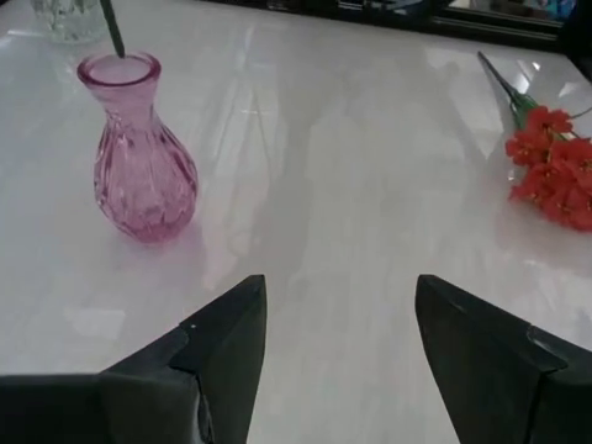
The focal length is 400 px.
**Question:** gripper has to go right for the pink vase?
[A] No
[B] Yes
**Answer:** [A] No

**Question:** Tell me the distance from the camera to the pink vase.
[A] 4.5 in
[B] 8.6 in
**Answer:** [B] 8.6 in

